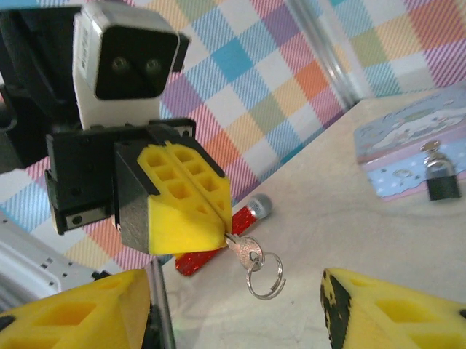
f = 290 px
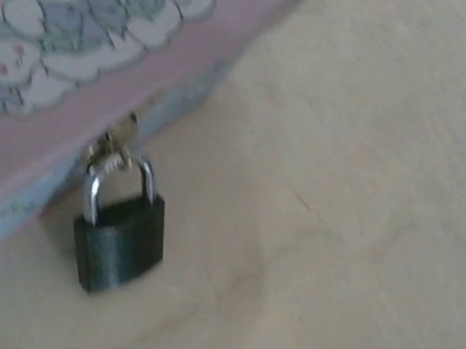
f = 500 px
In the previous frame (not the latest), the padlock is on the right.
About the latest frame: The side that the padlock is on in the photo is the left.
